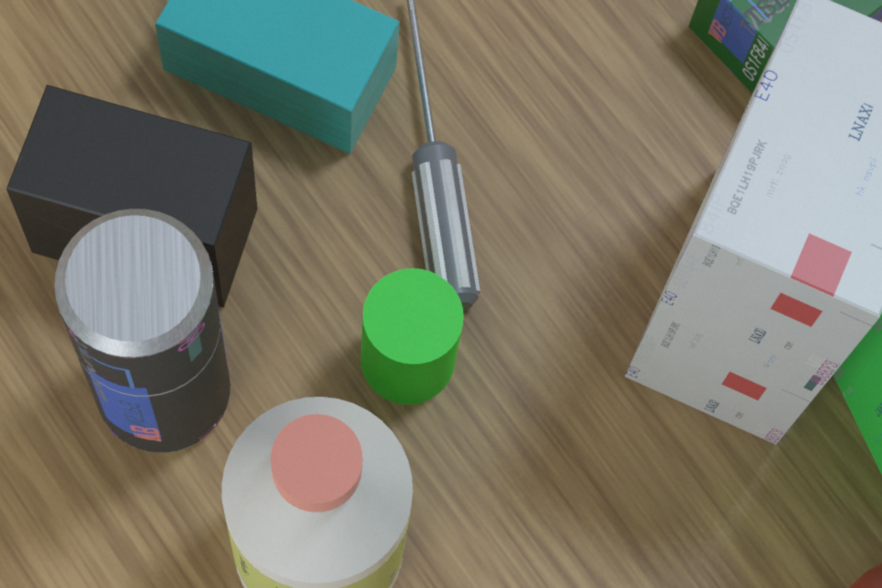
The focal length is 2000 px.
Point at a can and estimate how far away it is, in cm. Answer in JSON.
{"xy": [146, 328], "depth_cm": 66.6}
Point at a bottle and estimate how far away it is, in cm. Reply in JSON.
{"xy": [317, 498], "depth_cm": 64.8}
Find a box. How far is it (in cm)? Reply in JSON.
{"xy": [781, 236], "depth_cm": 65.8}
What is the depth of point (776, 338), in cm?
70.5
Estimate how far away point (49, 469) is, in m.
0.79
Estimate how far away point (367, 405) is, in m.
0.80
